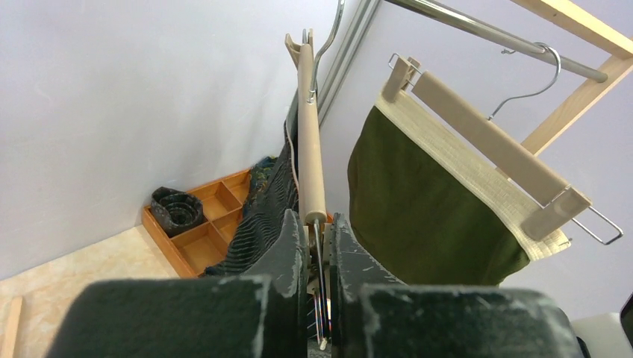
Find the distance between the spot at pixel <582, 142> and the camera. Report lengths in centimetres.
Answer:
52 centimetres
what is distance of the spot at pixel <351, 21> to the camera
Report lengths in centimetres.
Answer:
68 centimetres
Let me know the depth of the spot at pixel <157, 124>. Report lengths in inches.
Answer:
20 inches
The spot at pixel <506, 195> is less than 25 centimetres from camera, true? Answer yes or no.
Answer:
no
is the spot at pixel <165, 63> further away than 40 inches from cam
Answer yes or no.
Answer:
no
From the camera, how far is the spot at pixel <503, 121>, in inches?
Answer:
23 inches
